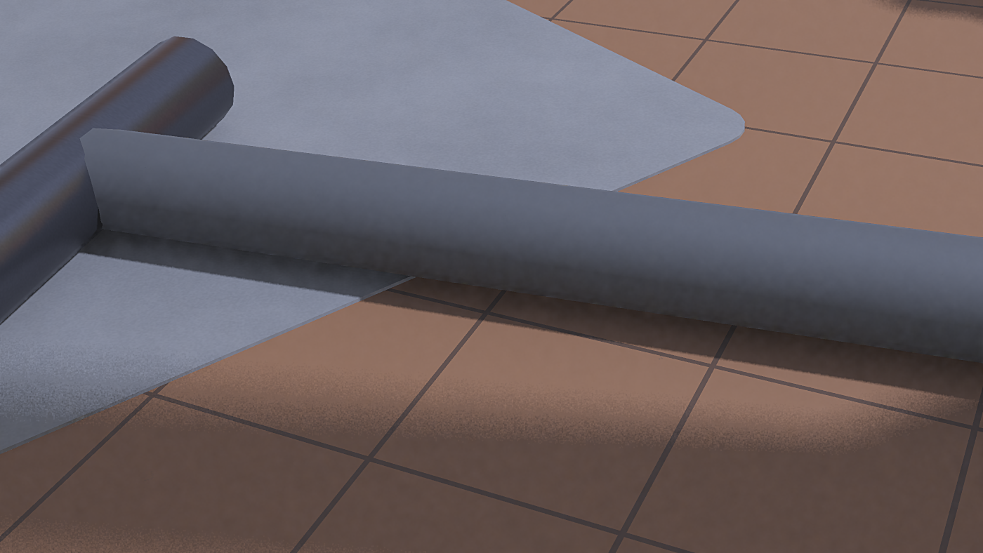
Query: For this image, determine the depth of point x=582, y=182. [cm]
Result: 33.4 cm
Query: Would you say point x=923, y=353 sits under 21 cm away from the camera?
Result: no
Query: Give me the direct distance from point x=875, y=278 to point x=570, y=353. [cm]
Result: 6.4 cm
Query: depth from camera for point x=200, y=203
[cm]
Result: 30.0 cm
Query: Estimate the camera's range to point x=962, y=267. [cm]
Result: 25.2 cm
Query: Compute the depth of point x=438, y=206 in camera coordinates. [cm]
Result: 28.3 cm
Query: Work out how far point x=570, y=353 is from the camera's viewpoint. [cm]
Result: 27.6 cm
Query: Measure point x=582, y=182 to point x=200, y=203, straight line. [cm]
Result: 9.7 cm
